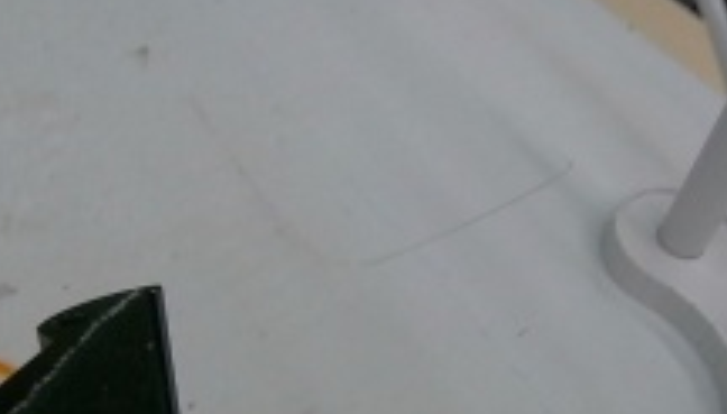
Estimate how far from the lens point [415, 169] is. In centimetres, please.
32.2 centimeters
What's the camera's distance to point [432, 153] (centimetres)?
33.1 centimeters
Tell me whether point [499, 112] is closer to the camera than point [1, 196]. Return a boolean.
false
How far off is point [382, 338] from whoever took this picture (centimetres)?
26.2 centimeters
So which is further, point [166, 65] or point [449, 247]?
point [166, 65]
